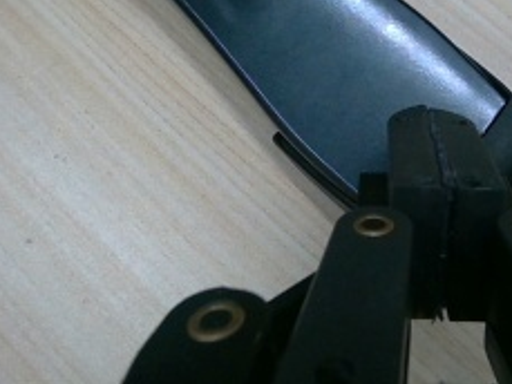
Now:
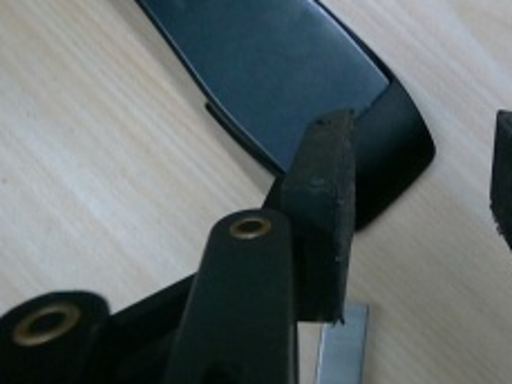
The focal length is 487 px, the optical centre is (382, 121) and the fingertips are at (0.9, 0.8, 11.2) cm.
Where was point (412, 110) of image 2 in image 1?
out of view
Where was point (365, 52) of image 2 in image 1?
[472, 66]
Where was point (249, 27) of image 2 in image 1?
[328, 41]
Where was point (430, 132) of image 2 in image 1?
out of view
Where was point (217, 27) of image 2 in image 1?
[288, 41]
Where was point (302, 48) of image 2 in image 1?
[396, 64]
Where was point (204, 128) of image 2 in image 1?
[272, 165]
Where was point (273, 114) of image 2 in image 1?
[365, 146]
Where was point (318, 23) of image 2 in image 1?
[414, 34]
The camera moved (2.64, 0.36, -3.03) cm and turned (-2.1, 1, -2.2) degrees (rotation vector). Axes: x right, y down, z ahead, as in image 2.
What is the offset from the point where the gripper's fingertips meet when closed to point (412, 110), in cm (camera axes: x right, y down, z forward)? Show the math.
Match in image 1: out of view, so can't triangulate
Depth ≈ 14.9 cm
Right of the camera = (x - centre x) * depth / focal length = (412 - 382) * 14.9 / 487 = 0.9 cm
Down from the camera = (y - centre y) * depth / focal length = (110 - 121) * 14.9 / 487 = -0.3 cm
From the fingertips = (right, down, depth) - fingertips = (0.9, -0.3, 14.9) - (0.9, 0.8, 11.2) = (0.0, -1.1, 3.7) cm
If I closed now, would that point be between the fingertips? no
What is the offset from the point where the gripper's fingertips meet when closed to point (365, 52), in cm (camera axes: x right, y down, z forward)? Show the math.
Match in image 1: (472, 66)
Lens distortion: small
Corrected for the turn = (472, 66) rotated by (2.1, -1, 2.2) degrees = (466, 51)
Parallax in x = 466 - 365 = 101 px
Pixels from centre = 466 - 382 = 84 px
Depth = (focal length * move right - pixels from centre * move ahead) / parallax = (487 * 2.64 - 84 * (-3.03)) / 101 = (1285.68 - (-254.52)) / 101 = 1540.2 / 101 = 15.2 cm
Right of the camera = (x - centre x) * depth / focal length = (365 - 382) * 15.2 / 487 = -0.5 cm
Down from the camera = (y - centre y) * depth / focal length = (52 - 121) * 15.2 / 487 = -2.2 cm
From the fingertips = (right, down, depth) - fingertips = (-0.5, -2.2, 15.2) - (0.9, 0.8, 11.2) = (-1.4, -3.0, 4.0) cm
If I closed now, would that point be between the fingertips? no
